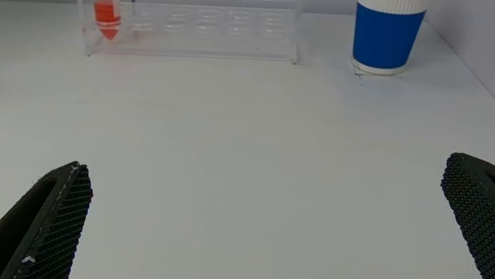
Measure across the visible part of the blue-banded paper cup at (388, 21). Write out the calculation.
Actual size ~ 6.4 cm
Opposite edges: (355, 19), (420, 24)
Size in pixels = sqrt((420 - 355)**2 + (24 - 19)**2) = 65 px
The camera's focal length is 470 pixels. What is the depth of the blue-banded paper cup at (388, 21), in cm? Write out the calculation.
Distance = focal length * actual size / size in pixels = 470 * 6.4 / 65 = 46.3 cm
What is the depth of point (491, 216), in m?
0.101
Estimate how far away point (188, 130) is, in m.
0.402
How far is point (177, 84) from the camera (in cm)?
46.9
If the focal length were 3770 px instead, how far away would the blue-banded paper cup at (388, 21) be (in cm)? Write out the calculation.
Distance = focal length * actual size / size in pixels = 3770 * 6.4 / 65 = 371.2 cm
